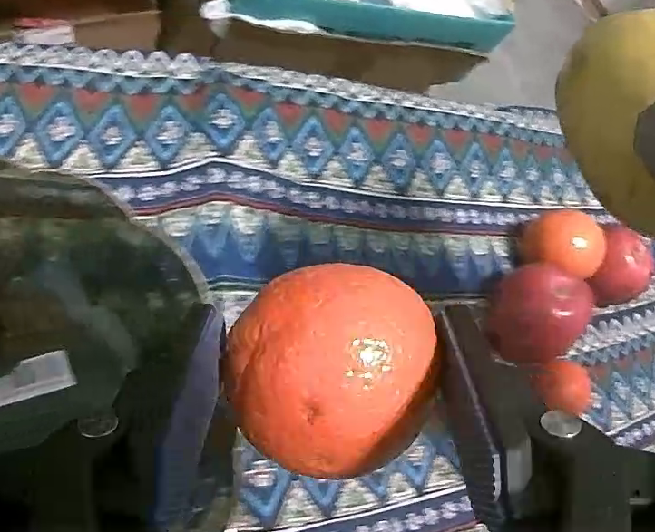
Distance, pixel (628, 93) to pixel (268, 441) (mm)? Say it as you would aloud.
One hundred twelve millimetres
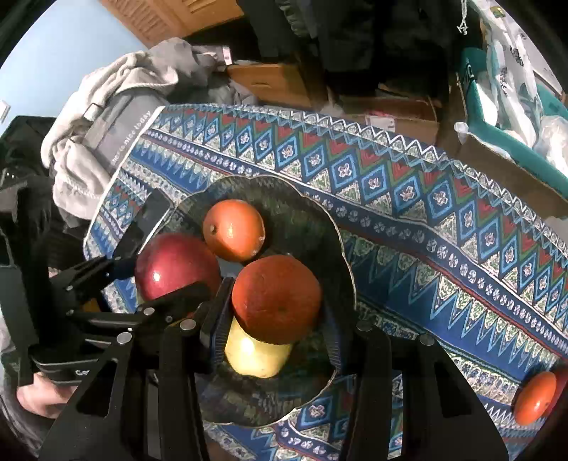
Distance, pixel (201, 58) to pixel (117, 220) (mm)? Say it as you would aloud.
Five hundred eighty-three millimetres
